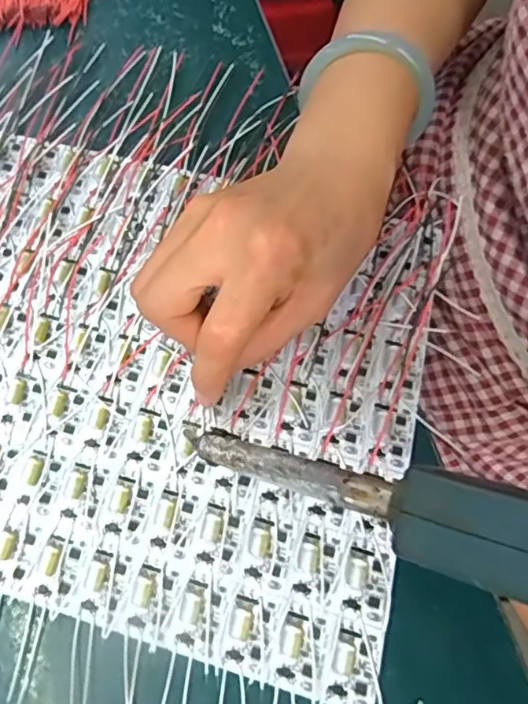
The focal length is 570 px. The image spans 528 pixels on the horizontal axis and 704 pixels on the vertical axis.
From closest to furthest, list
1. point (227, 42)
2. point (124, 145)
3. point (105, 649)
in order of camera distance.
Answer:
point (105, 649) < point (124, 145) < point (227, 42)

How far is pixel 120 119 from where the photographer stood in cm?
33.4

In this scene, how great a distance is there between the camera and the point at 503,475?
1.425ft

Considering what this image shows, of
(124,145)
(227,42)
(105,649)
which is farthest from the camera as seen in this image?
(227,42)

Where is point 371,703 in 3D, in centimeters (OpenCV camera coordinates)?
(4.1, 14.9, 26.1)

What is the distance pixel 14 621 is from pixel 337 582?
147mm

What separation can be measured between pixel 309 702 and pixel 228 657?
3.7 cm

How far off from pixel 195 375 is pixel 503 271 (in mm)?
203

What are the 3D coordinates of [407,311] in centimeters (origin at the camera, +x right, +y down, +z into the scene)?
(6.9, -2.1, 31.9)

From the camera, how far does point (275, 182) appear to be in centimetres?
25.4

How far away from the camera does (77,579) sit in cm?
25.2

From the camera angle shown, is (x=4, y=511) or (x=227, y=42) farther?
(x=227, y=42)

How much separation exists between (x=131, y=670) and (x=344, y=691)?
0.299 ft

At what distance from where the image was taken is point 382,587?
0.276 meters

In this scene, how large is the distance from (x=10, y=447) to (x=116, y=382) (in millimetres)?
61

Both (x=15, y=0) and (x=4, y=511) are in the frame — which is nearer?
(x=4, y=511)

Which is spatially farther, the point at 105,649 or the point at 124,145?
the point at 124,145

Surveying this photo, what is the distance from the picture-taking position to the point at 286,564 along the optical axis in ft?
0.892

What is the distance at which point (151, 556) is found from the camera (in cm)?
26.3

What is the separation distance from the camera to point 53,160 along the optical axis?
0.320 m

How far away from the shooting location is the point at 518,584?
0.531 feet

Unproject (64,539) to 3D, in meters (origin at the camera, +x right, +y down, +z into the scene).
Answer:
(-0.096, 0.088, 0.257)

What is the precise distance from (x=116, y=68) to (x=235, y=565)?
302 millimetres
